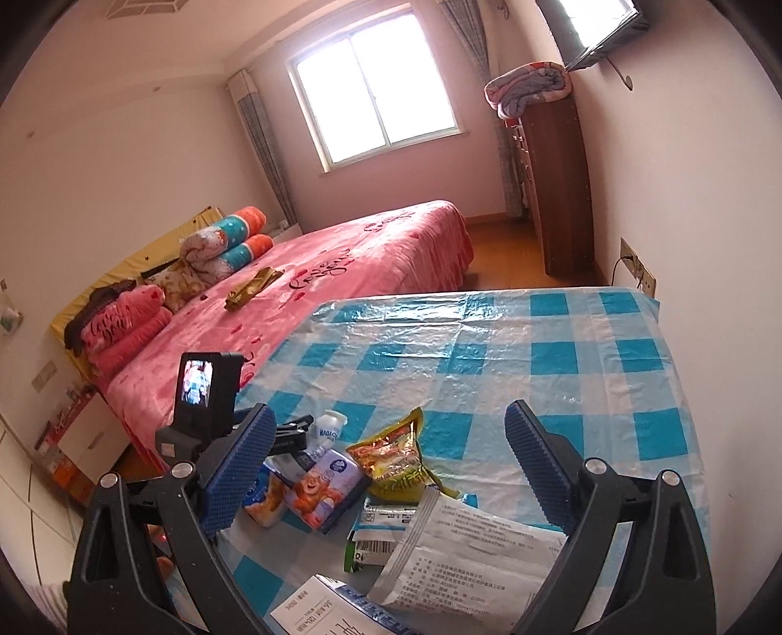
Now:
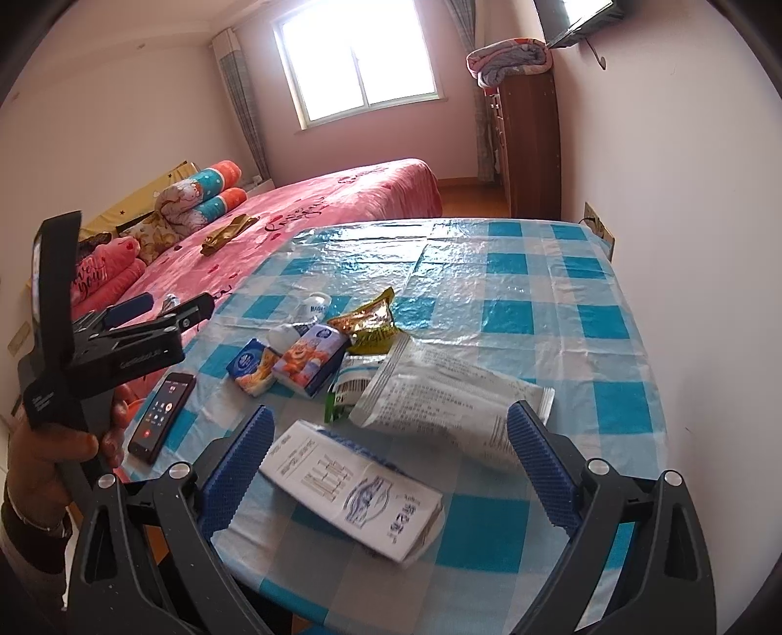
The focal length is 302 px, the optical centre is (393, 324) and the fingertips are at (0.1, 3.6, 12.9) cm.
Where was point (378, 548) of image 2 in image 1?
out of view
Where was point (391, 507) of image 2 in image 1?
out of view
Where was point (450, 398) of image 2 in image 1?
[480, 580]
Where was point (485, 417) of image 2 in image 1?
[517, 595]
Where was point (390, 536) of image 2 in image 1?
out of view
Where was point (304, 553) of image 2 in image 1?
out of view
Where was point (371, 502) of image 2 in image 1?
out of view
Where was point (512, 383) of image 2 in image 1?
[553, 545]
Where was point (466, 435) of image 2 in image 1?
[493, 618]
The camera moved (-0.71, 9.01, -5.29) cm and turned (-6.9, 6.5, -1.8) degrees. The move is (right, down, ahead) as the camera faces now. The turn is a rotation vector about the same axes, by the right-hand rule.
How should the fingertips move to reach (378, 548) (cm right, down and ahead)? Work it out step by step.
In image 1: out of view, so can't triangulate
Depth by eye ≈ 14.0 cm
Right of the camera ≈ -0.9 cm
Down from the camera ≈ 13.1 cm
From the fingertips = (right, down, depth) - fingertips = (-0.9, 13.1, 14.0) - (0.1, 3.6, 12.9) = (-1.0, 9.5, 1.1) cm
Would the fingertips close on that exact spot? no
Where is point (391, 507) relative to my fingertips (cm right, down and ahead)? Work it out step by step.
In image 1: out of view, so can't triangulate
Depth by eye ≈ 16.3 cm
Right of the camera ≈ -0.1 cm
Down from the camera ≈ 11.4 cm
From the fingertips = (right, down, depth) - fingertips = (-0.1, 11.4, 16.3) - (0.1, 3.6, 12.9) = (-0.2, 7.8, 3.4) cm
Would the fingertips close on that exact spot? no
